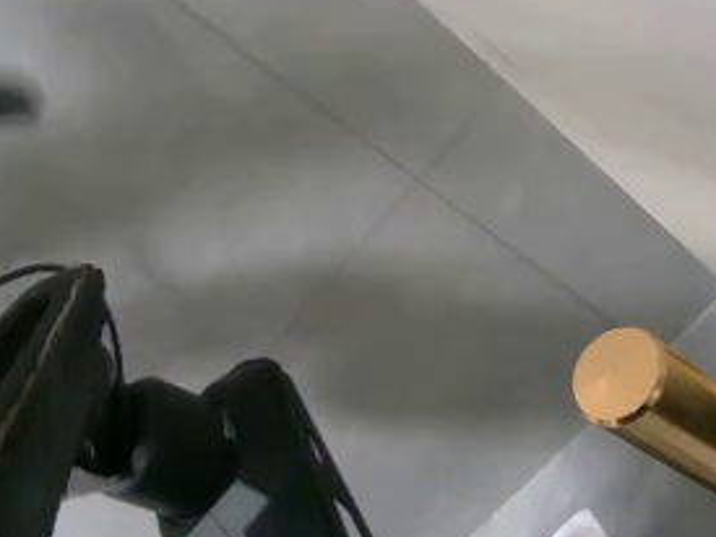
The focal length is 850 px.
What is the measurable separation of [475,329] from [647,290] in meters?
0.181

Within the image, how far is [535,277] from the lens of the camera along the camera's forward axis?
0.799 metres

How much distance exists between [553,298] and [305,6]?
0.382 meters

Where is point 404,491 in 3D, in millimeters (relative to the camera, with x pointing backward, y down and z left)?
(-937, 249, -53)

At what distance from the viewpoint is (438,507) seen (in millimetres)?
969

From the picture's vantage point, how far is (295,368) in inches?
31.30

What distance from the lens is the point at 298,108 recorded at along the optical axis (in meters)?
0.642

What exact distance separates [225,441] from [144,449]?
0.197 feet

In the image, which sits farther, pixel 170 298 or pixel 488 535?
pixel 488 535

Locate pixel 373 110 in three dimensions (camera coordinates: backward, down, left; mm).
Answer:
(-657, -120, -12)

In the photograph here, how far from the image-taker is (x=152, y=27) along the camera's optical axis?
1.911 feet

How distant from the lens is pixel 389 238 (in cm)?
73.2

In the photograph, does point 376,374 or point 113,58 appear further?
point 376,374

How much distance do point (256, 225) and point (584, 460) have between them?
49.7 centimetres

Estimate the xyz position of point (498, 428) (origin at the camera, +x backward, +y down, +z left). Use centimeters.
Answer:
(-91.7, 17.5, -15.4)

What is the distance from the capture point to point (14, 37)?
0.569 m

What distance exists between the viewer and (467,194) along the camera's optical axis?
72.0 cm

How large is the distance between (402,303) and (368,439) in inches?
6.89

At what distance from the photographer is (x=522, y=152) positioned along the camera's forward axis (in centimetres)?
70.6

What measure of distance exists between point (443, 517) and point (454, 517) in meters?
0.014
